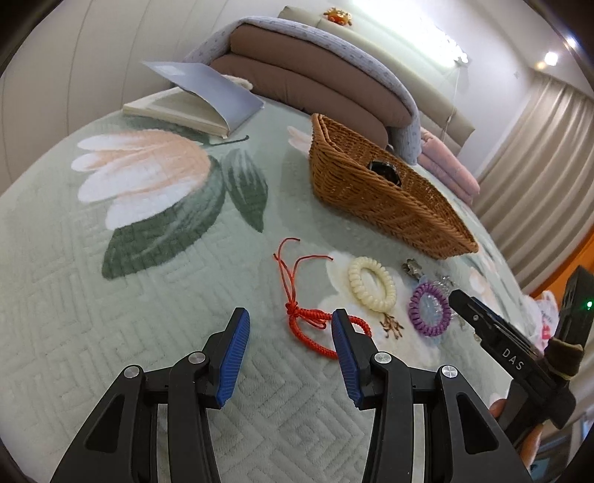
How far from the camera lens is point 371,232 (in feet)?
0.834

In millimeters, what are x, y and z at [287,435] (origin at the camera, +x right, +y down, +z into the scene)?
(-2, 93, 91)

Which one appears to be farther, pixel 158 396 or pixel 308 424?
pixel 308 424

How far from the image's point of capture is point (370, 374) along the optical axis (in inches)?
2.88

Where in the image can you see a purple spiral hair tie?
[427,308]

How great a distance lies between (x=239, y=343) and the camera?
0.317 ft

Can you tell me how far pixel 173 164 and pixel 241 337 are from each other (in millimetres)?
175

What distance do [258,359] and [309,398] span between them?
0.119 ft

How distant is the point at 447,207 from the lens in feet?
1.112

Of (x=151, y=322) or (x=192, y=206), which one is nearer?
(x=151, y=322)

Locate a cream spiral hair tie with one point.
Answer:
(371, 284)

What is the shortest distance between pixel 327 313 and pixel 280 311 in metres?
0.035

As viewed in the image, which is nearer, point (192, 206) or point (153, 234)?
point (153, 234)

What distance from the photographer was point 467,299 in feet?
0.517

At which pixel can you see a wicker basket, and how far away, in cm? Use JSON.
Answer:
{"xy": [390, 208], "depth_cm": 23.3}

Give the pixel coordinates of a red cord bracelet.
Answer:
(312, 320)

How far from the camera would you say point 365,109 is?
59.5 cm

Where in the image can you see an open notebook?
(201,100)

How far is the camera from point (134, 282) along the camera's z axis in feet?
0.354

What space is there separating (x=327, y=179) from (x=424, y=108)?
1882 mm

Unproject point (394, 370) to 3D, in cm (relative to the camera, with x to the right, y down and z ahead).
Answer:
(3.6, 4.1, 6.8)

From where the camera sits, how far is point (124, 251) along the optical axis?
11.5 cm
